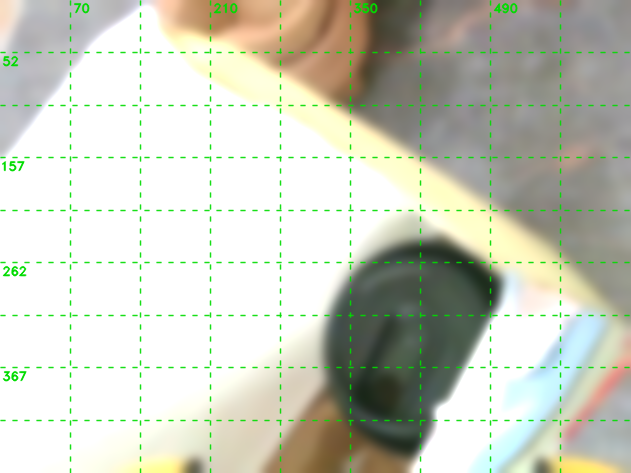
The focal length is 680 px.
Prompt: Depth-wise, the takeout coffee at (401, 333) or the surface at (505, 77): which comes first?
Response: the takeout coffee at (401, 333)

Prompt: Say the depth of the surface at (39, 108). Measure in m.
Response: around 0.619 m

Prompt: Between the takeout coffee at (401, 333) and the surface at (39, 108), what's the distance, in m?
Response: around 0.475 m

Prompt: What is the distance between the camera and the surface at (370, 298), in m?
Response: around 0.277 m

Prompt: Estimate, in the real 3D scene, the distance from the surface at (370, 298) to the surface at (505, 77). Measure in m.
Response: around 0.195 m

